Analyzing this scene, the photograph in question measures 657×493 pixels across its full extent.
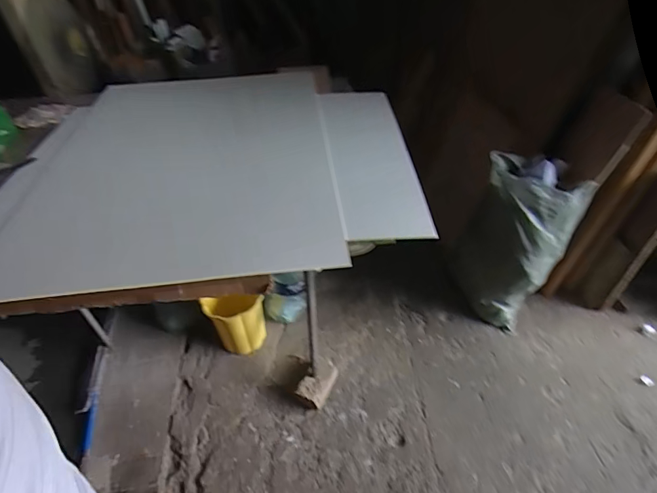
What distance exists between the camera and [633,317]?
1.594 m

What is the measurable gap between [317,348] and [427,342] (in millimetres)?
422

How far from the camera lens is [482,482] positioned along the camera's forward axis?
119.4cm

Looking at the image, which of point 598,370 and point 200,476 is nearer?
point 200,476

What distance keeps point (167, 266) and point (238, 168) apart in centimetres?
40.5

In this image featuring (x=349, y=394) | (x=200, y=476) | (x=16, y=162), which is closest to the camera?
(x=16, y=162)

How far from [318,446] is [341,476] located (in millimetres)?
110

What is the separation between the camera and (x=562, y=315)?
5.370 ft

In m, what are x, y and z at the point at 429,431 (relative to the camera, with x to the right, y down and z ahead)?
(0.322, 0.592, 1.317)

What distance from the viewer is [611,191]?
53.64 inches

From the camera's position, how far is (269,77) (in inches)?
59.98

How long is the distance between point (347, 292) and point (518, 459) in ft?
3.106

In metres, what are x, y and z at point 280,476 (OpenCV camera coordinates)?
(-0.142, 0.689, 1.232)

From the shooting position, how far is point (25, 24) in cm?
184.6

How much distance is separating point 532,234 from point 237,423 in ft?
3.704

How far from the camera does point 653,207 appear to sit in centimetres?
135.3

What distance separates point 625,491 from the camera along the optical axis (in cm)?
116.3

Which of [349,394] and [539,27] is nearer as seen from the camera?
[349,394]

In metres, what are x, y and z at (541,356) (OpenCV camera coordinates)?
(0.769, 0.398, 1.484)

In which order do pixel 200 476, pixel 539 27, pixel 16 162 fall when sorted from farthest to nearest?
pixel 539 27 > pixel 200 476 > pixel 16 162

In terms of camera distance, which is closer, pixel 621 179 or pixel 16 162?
pixel 16 162

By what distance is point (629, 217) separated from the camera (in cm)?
141.5

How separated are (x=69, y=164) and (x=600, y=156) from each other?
1.710 metres
